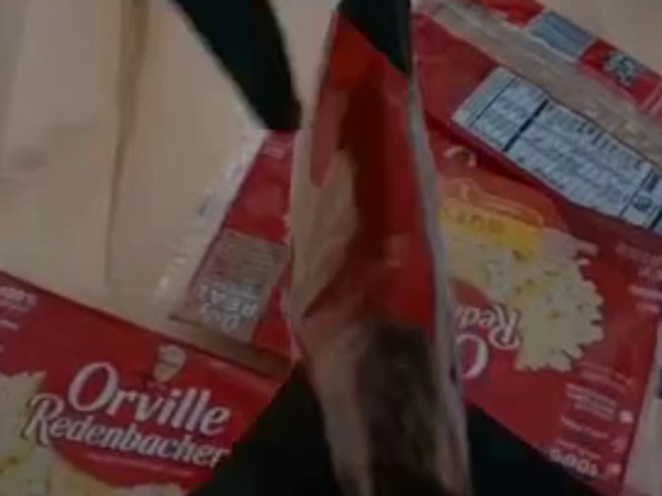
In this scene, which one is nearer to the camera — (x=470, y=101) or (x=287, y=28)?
(x=470, y=101)

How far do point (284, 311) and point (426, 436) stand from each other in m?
0.20

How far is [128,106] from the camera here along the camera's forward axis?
0.34 meters

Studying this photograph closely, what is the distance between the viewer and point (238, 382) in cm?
25.9

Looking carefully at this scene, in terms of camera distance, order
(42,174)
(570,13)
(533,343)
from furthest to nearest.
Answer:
(570,13) → (42,174) → (533,343)

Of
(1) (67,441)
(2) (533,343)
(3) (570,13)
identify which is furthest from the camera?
(3) (570,13)

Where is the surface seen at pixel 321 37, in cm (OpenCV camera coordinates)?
(-0.5, -9.7, 36.8)

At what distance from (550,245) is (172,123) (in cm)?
16.2

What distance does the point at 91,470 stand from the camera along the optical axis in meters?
0.24

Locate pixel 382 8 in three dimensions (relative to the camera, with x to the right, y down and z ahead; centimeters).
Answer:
(0.6, -3.0, 10.1)

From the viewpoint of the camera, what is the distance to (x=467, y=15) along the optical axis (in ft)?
1.17

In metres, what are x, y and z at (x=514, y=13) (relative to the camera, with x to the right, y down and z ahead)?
(0.083, -0.106, 0.365)

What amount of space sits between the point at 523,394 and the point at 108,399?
138mm

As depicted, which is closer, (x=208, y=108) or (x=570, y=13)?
(x=208, y=108)

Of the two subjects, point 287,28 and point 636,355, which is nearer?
point 636,355

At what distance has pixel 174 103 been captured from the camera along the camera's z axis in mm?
340

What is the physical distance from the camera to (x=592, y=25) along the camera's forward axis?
39.6 centimetres

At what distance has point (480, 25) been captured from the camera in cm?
35.5

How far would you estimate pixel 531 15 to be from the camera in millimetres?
366

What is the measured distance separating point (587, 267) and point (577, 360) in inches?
1.47

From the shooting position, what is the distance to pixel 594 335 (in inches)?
11.04

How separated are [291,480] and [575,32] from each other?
33.7 centimetres

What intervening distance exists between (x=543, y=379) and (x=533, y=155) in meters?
0.09
